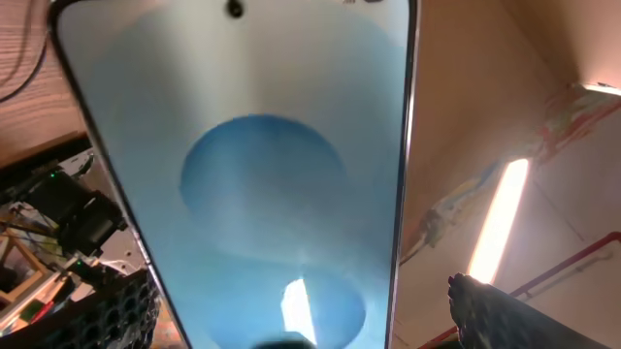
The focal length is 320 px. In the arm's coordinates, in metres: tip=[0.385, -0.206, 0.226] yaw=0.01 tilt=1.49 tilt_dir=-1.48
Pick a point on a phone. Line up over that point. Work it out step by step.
Phone: at (245, 95)
Spot straight below the gripper: (307, 286)
Error right in the image ≈ 0.033 m (as if seen from straight overhead; perspective puts the point's pixel left of the landing spot)
Error up in the image ≈ 0.010 m
Image right, in the arm's axes = (cos(yaw), sin(yaw)) = (cos(0.01), sin(0.01)) = (1.000, 0.010)
Image up, in the arm's axes = (-sin(yaw), cos(yaw)) = (-0.010, 1.000)
Move = error right × image right + error up × image up = 0.033 × (1.000, 0.010) + 0.010 × (-0.010, 1.000) = (0.033, 0.010) m
Goal = tip + move = (0.385, -0.206) + (0.033, 0.010) = (0.418, -0.196) m
Distance to move = √(0.033² + 0.010²) = 0.034 m
Lined up already (within 0.02 m)? 0.034 ≥ 0.02, so no
